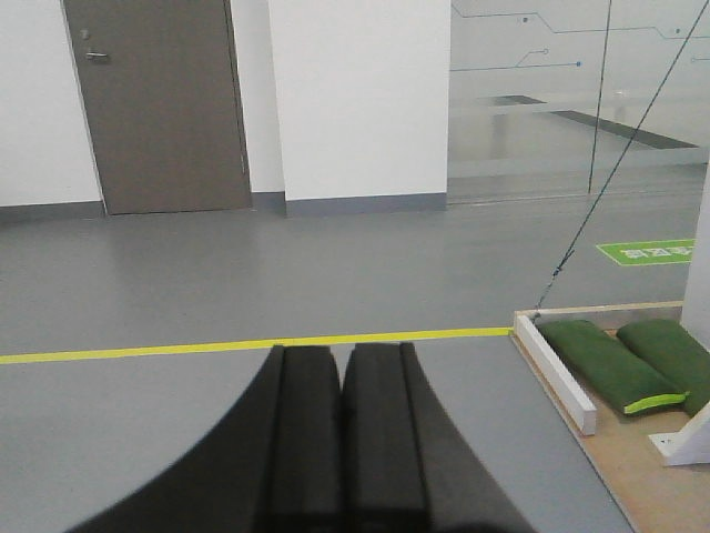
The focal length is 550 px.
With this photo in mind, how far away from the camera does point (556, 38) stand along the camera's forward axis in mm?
3093

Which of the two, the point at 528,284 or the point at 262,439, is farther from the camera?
the point at 528,284

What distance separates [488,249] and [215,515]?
2.683 m

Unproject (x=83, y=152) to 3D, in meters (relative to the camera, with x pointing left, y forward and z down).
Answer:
(1.549, 3.349, -0.539)

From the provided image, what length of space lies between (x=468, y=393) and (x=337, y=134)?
1884 mm

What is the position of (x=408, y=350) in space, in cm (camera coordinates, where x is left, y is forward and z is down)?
(-1.6, 12.5, 2.5)

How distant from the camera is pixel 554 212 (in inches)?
122.72

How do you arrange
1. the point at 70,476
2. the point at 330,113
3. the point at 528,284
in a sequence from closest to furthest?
1. the point at 70,476
2. the point at 528,284
3. the point at 330,113

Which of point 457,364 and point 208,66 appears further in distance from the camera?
point 208,66

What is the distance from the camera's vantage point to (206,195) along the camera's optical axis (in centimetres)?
346.3

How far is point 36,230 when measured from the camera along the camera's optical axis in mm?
3280

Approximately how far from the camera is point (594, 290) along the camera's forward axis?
2210mm

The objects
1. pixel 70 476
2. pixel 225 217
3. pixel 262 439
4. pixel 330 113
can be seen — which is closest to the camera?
pixel 262 439

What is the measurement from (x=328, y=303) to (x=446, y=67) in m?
1.580

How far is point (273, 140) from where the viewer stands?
3.350 meters

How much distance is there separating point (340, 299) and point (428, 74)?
1.479 m

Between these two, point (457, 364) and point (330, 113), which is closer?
point (457, 364)

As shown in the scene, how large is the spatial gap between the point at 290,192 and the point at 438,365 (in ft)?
5.711

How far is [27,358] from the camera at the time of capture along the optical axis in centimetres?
192.1

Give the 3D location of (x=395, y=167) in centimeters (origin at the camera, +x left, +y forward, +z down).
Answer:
(-32.2, 319.0, -43.4)

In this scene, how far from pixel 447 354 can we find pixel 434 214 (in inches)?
58.36

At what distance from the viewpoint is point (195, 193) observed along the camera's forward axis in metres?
3.456

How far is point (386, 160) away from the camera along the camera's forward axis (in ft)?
10.417
